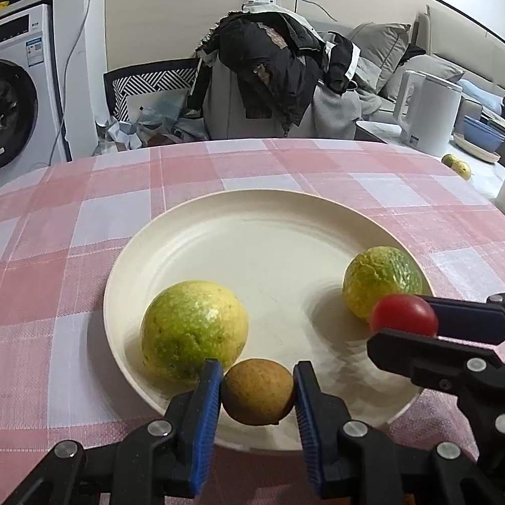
Which is smaller in the real world: the small yellow-brown fruit at pixel (256, 390) or the large green-yellow fruit at pixel (194, 321)? small yellow-brown fruit
With the cream plate at pixel (278, 247) as the goal, is the required motion of the large green-yellow fruit at pixel (194, 321) to the left or to the right in the image? right
The cream plate at pixel (278, 247) doesn't move, so does the small yellow-brown fruit at pixel (256, 390) have to travel farther from the camera or closer to the camera to get to it? farther
